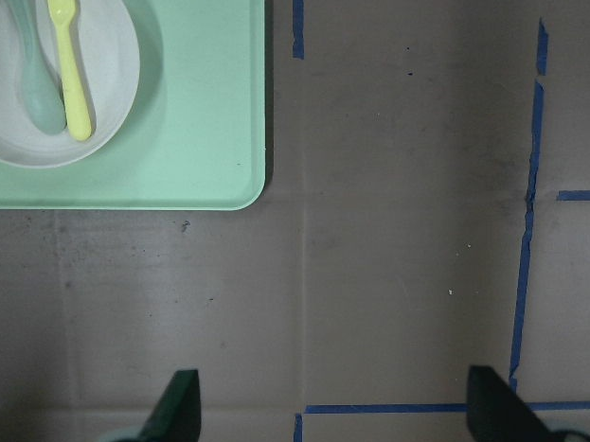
In this photo, of the spot at pixel x=469, y=424 and the spot at pixel x=29, y=46, the one closer to the camera is the spot at pixel x=469, y=424.
The depth of the spot at pixel x=460, y=397 is 49.1 centimeters.
The spot at pixel x=29, y=46 lies at a distance from the spot at pixel x=460, y=397 of about 57.2 centimeters.
